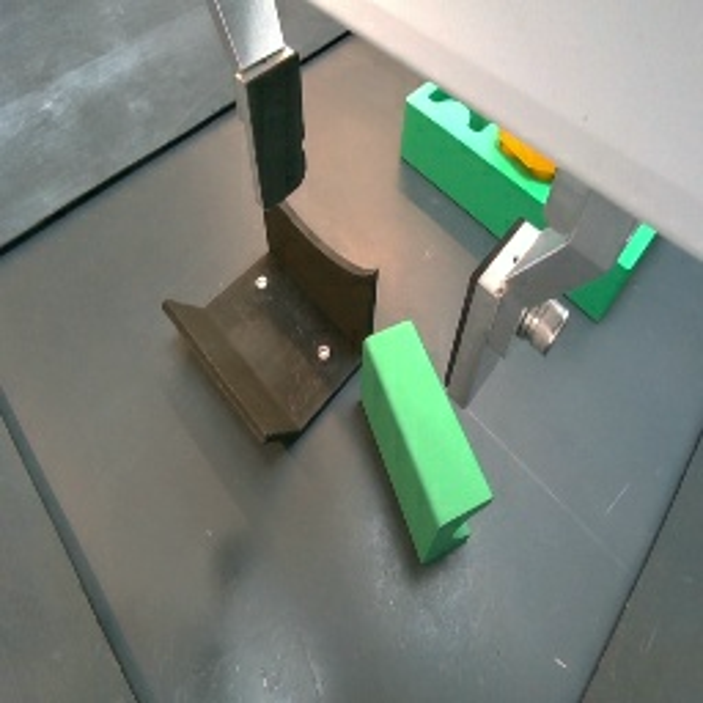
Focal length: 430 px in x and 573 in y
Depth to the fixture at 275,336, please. About 13.5 inches.
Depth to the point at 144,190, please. About 16.8 inches.
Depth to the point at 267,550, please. About 10.9 inches.
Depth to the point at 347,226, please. About 16.1 inches.
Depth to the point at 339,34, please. About 21.7 inches.
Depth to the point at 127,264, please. About 15.1 inches.
